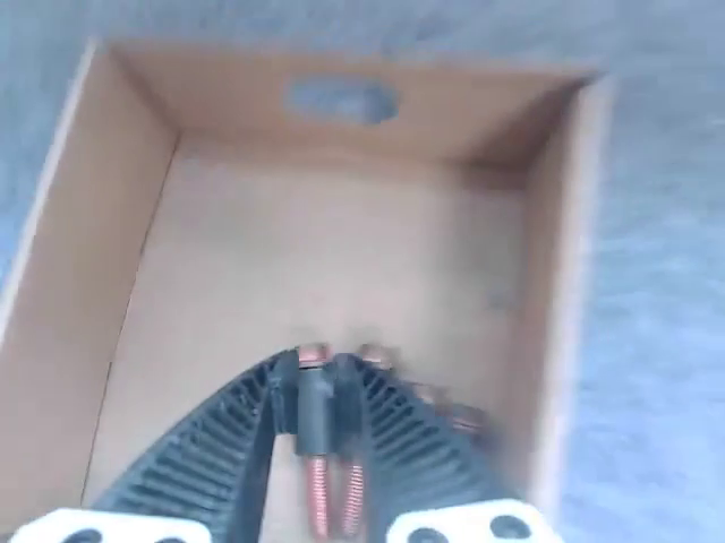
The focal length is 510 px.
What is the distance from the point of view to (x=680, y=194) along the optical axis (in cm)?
21.9

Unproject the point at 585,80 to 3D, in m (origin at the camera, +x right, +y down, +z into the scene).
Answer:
(0.069, -0.062, 0.165)

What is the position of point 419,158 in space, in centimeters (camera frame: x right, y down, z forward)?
(2.2, -5.3, 23.8)

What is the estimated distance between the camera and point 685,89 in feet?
0.746

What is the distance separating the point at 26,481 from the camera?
0.646 feet

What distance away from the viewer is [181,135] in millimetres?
264

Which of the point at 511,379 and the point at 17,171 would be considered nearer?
the point at 511,379

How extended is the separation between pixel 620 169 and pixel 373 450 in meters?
0.189

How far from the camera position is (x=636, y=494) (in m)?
0.199

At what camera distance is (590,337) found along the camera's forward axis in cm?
21.4

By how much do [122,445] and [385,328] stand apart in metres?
0.131

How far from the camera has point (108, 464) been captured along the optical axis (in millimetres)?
232

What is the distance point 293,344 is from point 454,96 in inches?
4.97

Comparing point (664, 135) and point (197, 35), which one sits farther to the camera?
point (197, 35)

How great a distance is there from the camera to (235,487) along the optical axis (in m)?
0.086

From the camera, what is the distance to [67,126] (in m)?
0.195

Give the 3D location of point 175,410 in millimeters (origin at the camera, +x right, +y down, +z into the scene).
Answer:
(-90, 63, 235)

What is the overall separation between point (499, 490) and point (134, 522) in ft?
0.183

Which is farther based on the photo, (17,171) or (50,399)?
(17,171)

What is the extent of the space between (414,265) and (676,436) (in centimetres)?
12.5

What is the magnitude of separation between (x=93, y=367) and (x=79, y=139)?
0.321 ft
